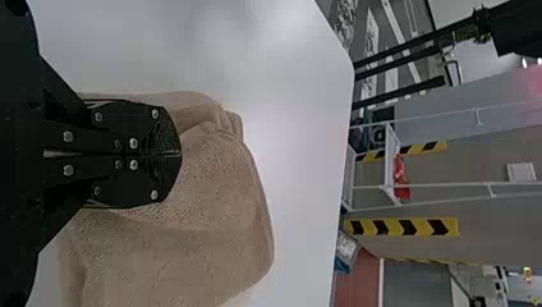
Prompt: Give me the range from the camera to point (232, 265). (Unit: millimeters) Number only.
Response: 295

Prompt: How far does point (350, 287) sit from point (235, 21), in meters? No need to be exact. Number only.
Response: 2.33

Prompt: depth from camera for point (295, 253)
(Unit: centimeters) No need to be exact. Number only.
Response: 41

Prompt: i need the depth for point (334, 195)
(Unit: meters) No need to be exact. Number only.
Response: 0.52

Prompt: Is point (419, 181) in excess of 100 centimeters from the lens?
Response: yes

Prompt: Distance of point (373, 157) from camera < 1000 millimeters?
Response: no

